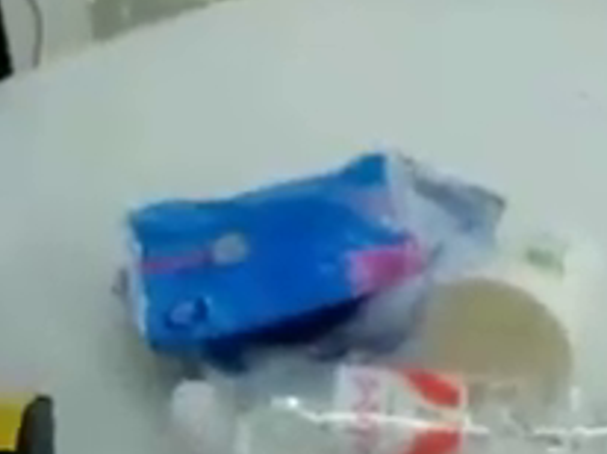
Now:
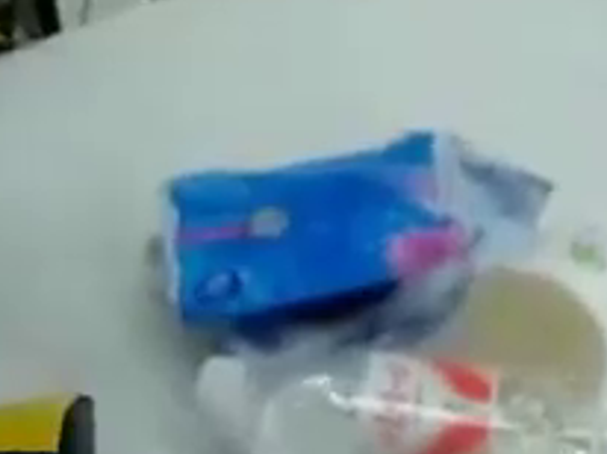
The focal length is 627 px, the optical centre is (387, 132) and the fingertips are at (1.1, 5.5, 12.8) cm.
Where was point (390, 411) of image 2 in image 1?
[362, 422]
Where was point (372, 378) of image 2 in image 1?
[342, 392]
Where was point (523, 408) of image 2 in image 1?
[492, 412]
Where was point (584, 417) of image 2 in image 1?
[553, 416]
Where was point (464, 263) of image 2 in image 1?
[424, 278]
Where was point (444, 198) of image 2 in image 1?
[400, 216]
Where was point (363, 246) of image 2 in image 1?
[324, 265]
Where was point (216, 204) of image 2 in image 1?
[178, 233]
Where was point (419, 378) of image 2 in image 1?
[389, 389]
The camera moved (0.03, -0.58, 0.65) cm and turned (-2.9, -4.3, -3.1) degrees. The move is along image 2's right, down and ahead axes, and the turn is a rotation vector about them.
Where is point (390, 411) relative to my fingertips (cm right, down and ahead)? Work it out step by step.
In image 1: (362, 422)
Lens distortion: significant, but it mostly cancels in the depth
Without the rotation = (362, 422) rotated by (2.9, 4.3, 3.1) degrees = (395, 384)
Disparity in y = 384 - 411 = -27 px
Pixels from centre = 384 - 132 = 252 px
Depth = (focal length * move down - pixels from centre * move ahead) / disparity = (627 * (-0.58) - 252 * 0.65) / (-27) = (-363.66 - 163.8) / (-27) = -527.46 / (-27) = 19.5 cm
Right of the camera ≈ 0.1 cm
Down from the camera ≈ 9.4 cm
Offset = (right, down, depth) - fingertips = (0.1, 9.4, 19.5) - (1.1, 5.5, 12.8) = (-1.0, 3.9, 6.7) cm
If I closed now, would that point be between the fingertips? no
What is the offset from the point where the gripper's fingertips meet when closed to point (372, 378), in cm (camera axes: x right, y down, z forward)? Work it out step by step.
In image 1: (342, 392)
Lens distortion: too large to triangulate
Depth by eye ≈ 21.8 cm
Right of the camera ≈ -0.6 cm
Down from the camera ≈ 9.0 cm
Offset = (right, down, depth) - fingertips = (-0.6, 9.0, 21.8) - (1.1, 5.5, 12.8) = (-1.7, 3.5, 9.0) cm
If I closed now, would that point be between the fingertips? no
